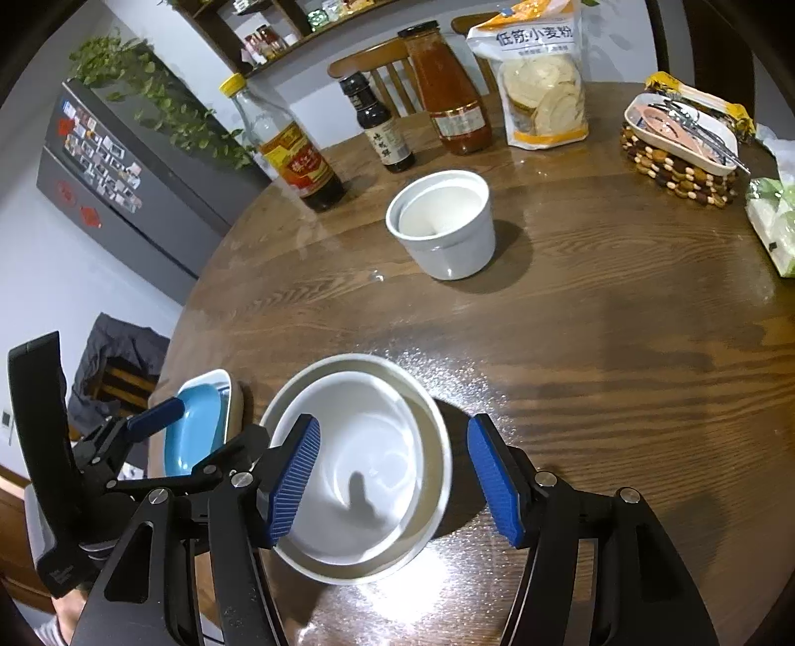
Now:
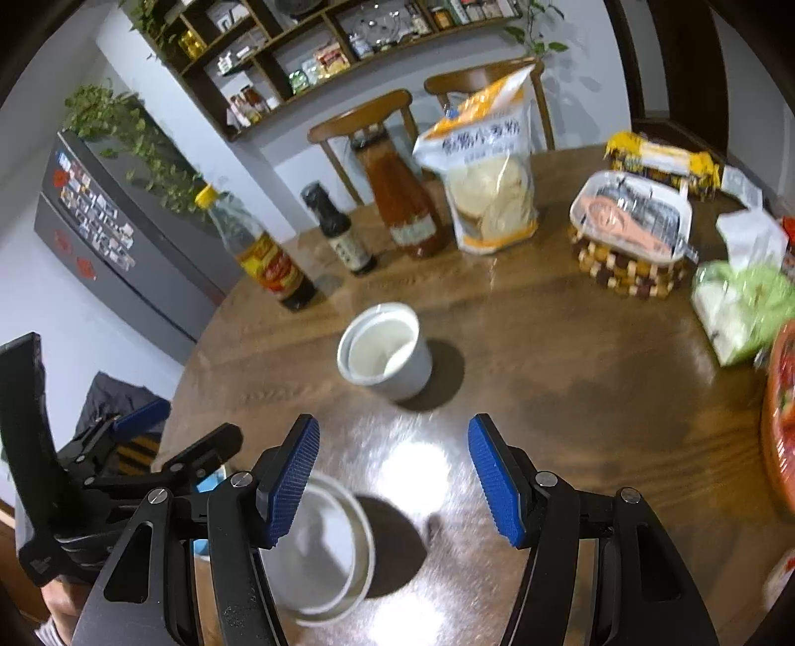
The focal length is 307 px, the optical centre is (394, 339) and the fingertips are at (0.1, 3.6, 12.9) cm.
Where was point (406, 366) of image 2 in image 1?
[472, 228]
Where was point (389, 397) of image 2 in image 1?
[445, 276]
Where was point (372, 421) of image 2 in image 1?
[421, 310]
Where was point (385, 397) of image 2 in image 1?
[438, 279]
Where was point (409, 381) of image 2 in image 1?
[473, 251]
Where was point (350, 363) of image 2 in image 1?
[401, 225]
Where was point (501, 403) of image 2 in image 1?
[570, 286]
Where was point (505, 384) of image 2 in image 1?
[579, 265]
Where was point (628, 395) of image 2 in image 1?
[691, 294]
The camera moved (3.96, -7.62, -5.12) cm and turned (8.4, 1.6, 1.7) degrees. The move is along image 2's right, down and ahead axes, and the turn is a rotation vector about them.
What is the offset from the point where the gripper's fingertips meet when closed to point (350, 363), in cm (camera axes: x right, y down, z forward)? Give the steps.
In image 1: (401, 225)
Lens distortion: small
Without the rotation = (401, 225) rotated by (-8.4, -1.6, -1.7) degrees = (390, 274)
Parallax in y = 274 - 363 = -89 px
Pixels from centre = 274 - 339 = -65 px
Depth = (focal length · move down - pixels from centre · move ahead) / parallax = (307 · (-7.62) - (-65) · (-5.12)) / (-89) = (-2339.34 - 332.8) / (-89) = -2672.14 / (-89) = 30.0 cm
Right of the camera = (x - centre x) · depth / focal length = (350 - 394) · 30.0 / 307 = -4.3 cm
Down from the camera = (y - centre y) · depth / focal length = (363 - 339) · 30.0 / 307 = 2.3 cm
Offset = (right, down, depth) - fingertips = (-4.3, 2.3, 30.0) - (0.1, 3.6, 12.9) = (-4.4, -1.3, 17.1) cm
Between the fingers? no
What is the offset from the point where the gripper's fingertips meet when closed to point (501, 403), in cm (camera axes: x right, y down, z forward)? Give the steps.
In image 1: (570, 286)
Lens distortion: too large to triangulate
Depth ≈ 26.7 cm
Right of the camera ≈ 9.8 cm
Down from the camera ≈ 5.9 cm
Offset = (right, down, depth) - fingertips = (9.8, 5.9, 26.7) - (0.1, 3.6, 12.9) = (9.7, 2.3, 13.8) cm
Between the fingers? no
